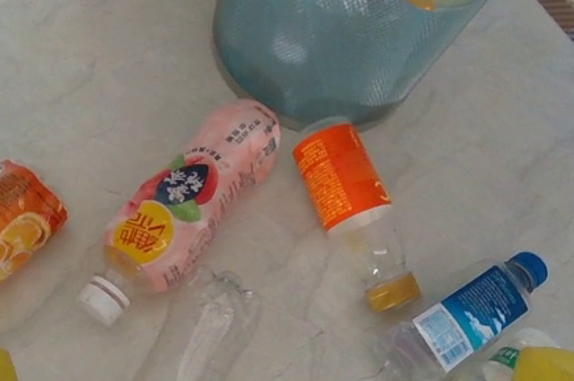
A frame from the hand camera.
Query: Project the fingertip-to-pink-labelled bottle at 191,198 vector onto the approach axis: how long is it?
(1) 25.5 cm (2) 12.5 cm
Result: 1
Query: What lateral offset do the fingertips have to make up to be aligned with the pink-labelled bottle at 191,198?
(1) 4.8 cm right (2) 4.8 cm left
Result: 2
